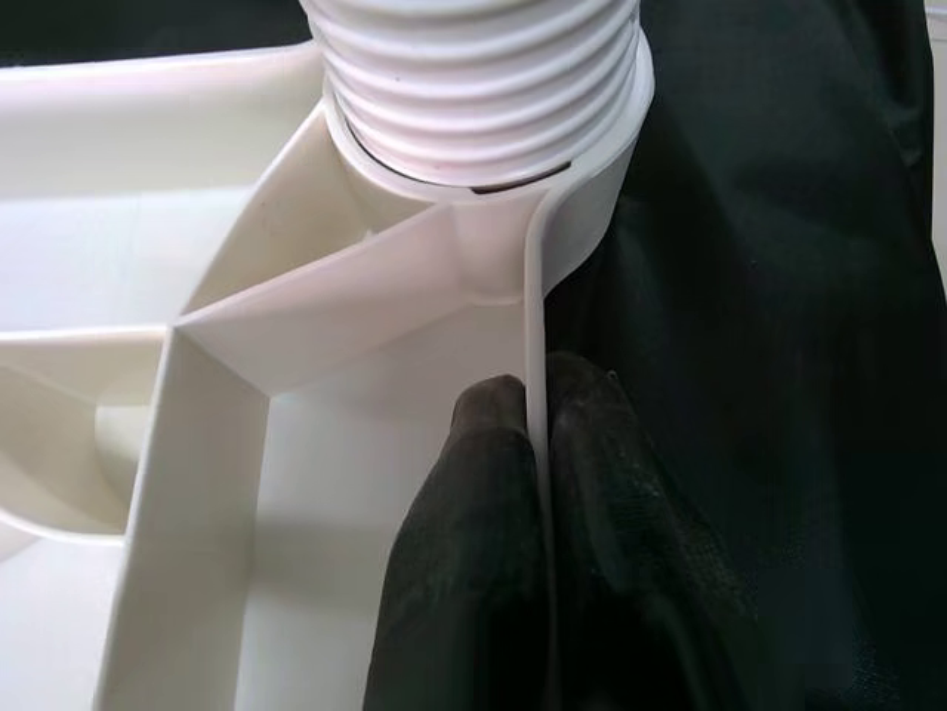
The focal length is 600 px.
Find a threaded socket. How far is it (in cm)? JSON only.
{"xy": [483, 91], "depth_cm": 8.9}
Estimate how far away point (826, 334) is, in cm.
15.0
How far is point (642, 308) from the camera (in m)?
0.154
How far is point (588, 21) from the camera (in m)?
0.085
